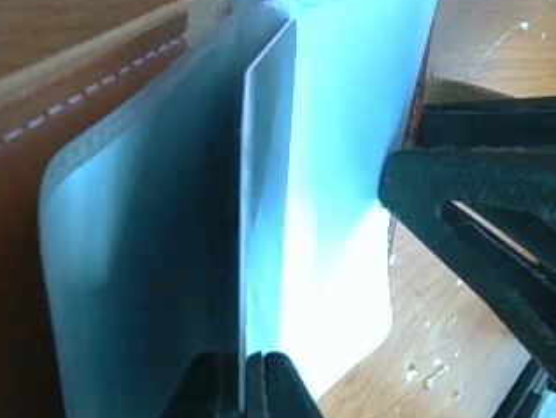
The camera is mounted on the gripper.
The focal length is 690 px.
Operator: If I'm looking through this camera, how far away is the spot at (30, 150)?
[A] 5 cm
[B] 8 cm
Robot: [B] 8 cm
Operator: Between the spot at (525, 118) and the spot at (330, 11), what's closest to the camera?
[A] the spot at (330, 11)
[B] the spot at (525, 118)
Robot: [A] the spot at (330, 11)
Operator: How far does the camera sit from the spot at (95, 352)?
[A] 14 cm
[B] 9 cm
Robot: [B] 9 cm
Operator: Give the depth of the spot at (541, 250) relative to the camera.
[A] 18 cm
[B] 78 cm
[C] 9 cm
[D] 38 cm
Robot: [A] 18 cm
Operator: Give the depth of the spot at (332, 403) relative to the camera.
[A] 21 cm
[B] 44 cm
[C] 10 cm
Robot: [A] 21 cm
Operator: Depth estimate for the spot at (469, 30), please.
[A] 11 cm
[B] 21 cm
[C] 40 cm
Robot: [B] 21 cm
